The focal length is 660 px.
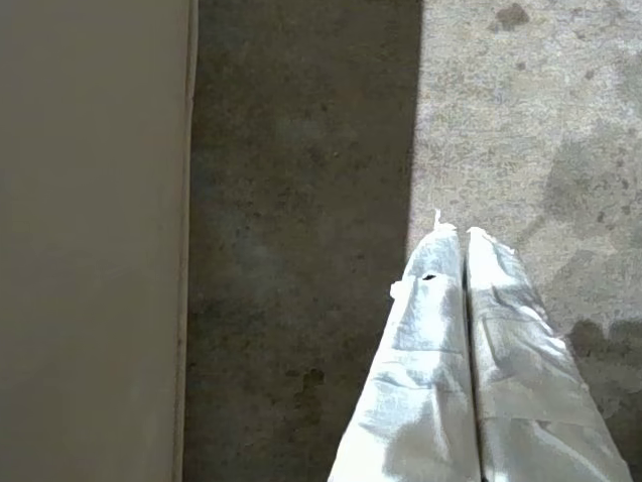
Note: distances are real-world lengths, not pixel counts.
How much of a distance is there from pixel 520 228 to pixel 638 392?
17.2 cm

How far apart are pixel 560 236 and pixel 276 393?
27.3cm

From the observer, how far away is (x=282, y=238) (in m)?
0.549

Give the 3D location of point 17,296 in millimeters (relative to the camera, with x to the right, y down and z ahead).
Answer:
(-97, 19, 222)

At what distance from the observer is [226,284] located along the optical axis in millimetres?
558

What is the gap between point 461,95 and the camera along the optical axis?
20.49 inches

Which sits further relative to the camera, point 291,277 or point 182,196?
point 291,277

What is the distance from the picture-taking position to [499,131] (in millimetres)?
517

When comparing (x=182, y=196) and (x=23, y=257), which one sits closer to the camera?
(x=23, y=257)

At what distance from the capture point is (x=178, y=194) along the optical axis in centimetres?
38.0

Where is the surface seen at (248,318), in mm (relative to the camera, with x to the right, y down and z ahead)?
(-59, 66, 557)

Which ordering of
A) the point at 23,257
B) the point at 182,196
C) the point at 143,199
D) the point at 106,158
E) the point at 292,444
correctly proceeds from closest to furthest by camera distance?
the point at 23,257 < the point at 106,158 < the point at 143,199 < the point at 182,196 < the point at 292,444

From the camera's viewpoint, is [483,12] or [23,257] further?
[483,12]

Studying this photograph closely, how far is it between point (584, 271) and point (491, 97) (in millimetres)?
161

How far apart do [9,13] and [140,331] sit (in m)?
0.167

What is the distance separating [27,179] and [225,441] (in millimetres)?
394

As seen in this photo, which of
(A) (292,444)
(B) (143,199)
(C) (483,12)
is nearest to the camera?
(B) (143,199)

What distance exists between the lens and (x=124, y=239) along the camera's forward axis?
1.009 feet

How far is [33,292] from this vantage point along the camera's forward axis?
0.231 meters

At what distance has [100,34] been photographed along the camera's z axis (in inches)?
10.62

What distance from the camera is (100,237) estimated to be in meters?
0.281

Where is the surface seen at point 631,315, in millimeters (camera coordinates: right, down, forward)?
(257, 61, 508)

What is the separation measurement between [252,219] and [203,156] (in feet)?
0.214
